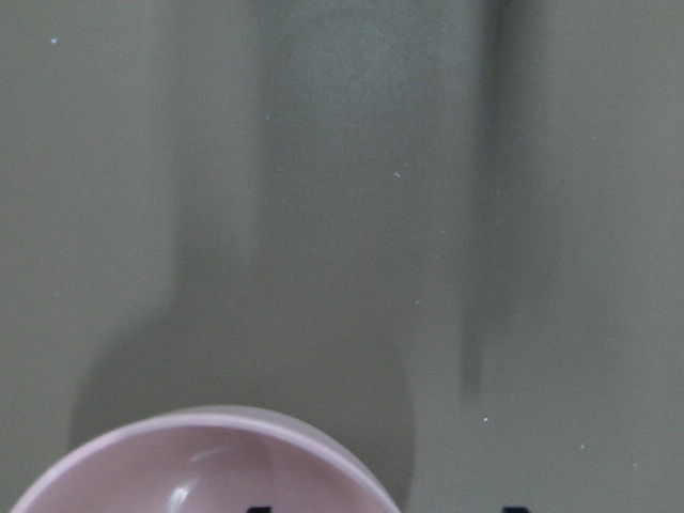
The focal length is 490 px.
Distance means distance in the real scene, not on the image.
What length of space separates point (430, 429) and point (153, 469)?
0.351 feet

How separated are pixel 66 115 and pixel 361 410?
6.44 inches

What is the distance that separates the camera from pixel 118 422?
196 mm

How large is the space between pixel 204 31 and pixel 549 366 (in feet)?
0.61

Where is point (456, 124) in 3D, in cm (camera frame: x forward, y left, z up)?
(19.1, -4.4, 5.1)

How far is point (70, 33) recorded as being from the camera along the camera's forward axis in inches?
7.57

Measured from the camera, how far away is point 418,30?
0.626ft

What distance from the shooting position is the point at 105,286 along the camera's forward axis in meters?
0.19

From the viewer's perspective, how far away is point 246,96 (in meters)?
0.19

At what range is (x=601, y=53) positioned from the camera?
0.19m

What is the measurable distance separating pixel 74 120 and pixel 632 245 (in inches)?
8.78

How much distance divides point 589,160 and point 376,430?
0.13m

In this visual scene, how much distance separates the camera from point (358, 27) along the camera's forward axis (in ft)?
0.63

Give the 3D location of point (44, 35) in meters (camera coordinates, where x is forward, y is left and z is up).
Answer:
(0.192, 0.117, 0.086)

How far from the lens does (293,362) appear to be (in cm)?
19.4

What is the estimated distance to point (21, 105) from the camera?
193 mm

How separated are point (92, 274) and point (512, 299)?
16.5 centimetres

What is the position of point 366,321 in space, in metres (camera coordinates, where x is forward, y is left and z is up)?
(0.194, -0.009, -0.026)
